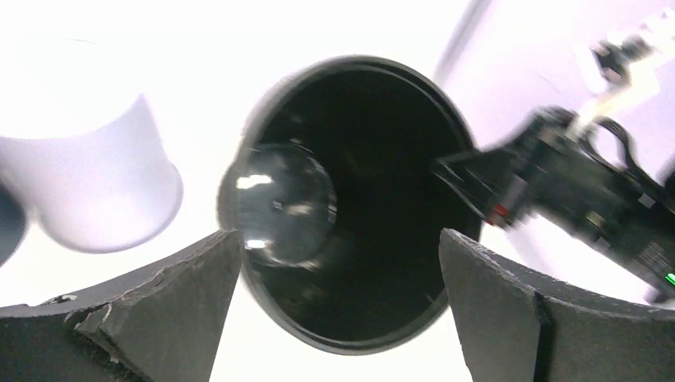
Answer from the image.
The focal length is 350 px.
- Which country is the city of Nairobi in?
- Nairobi is in Kenya.
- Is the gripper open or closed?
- It's open.
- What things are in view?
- Gripper fingers, round black container, white rounded object, dark mechanical arm.
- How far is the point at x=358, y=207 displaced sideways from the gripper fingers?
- right 21 mm
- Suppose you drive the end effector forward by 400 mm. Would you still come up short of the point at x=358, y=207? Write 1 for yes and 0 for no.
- 0
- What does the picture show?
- A blurry view past two dark gripper fingers shows a round black container on a white surface, with a white rounded object to the left and a dark mechanical arm to the right.
